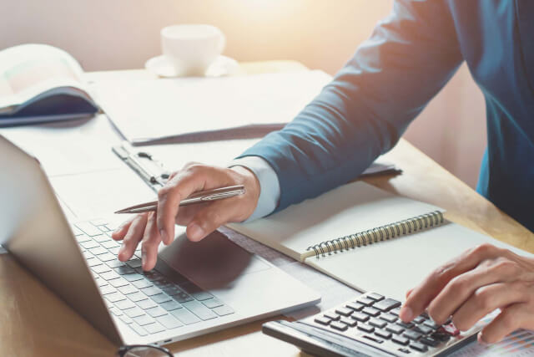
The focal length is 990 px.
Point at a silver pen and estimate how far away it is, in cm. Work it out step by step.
Pixel: (190, 198)
Edge pixels: (115, 211), (244, 188)
Size in the image = √((244 − 115)² + (211 − 188)²) = 131 px
True size ≈ 12.4 cm
Depth = focal length × true size ÷ size in the image = 990 × 12.4 ÷ 131 = 93.7 cm
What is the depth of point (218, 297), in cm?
83.4
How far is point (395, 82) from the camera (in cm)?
117.5
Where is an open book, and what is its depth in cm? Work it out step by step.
Pixel: (366, 237)
Edge pixels: (231, 224), (524, 252)
Size in the image = √((524 − 231)² + (252 − 224)²) = 294 px
True size ≈ 28.4 cm
Depth = focal length × true size ÷ size in the image = 990 × 28.4 ÷ 294 = 95.6 cm
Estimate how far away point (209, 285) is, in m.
0.85
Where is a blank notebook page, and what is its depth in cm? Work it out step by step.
Pixel: (330, 218)
Edge pixels: (232, 228), (439, 208)
Size in the image = √((439 − 232)² + (228 − 208)²) = 208 px
True size ≈ 21.0 cm
Depth = focal length × true size ÷ size in the image = 990 × 21.0 ÷ 208 = 100.0 cm
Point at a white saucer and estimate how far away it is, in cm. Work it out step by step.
Pixel: (211, 71)
Edge pixels: (144, 67), (239, 67)
Size in the image = 239 − 144 = 95 px
True size ≈ 14.7 cm
Depth = focal length × true size ÷ size in the image = 990 × 14.7 ÷ 95 = 153.2 cm
